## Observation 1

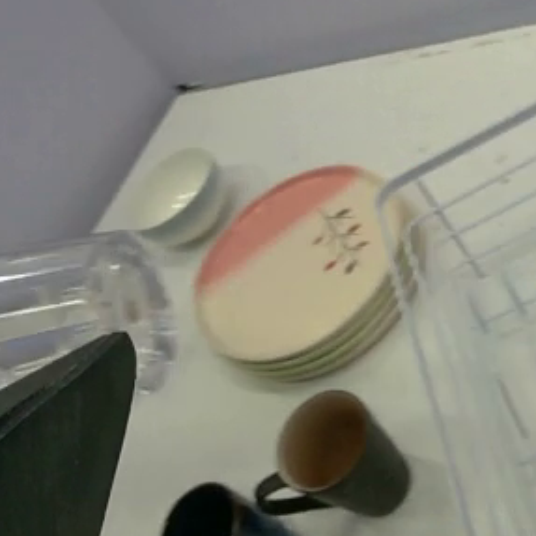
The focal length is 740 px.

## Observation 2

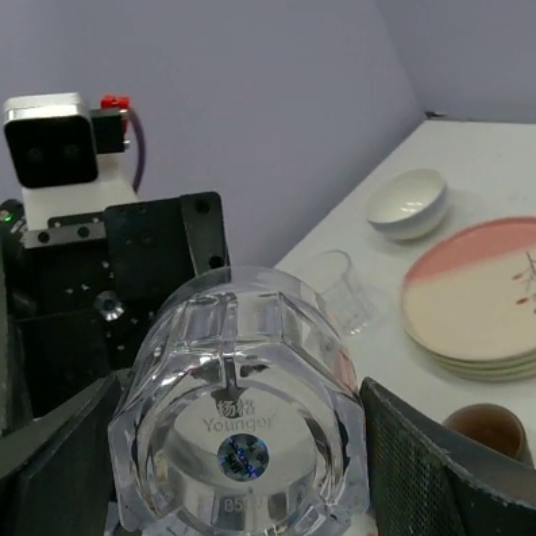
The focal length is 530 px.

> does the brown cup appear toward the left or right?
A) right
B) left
A
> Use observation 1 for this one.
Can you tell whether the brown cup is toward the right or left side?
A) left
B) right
B
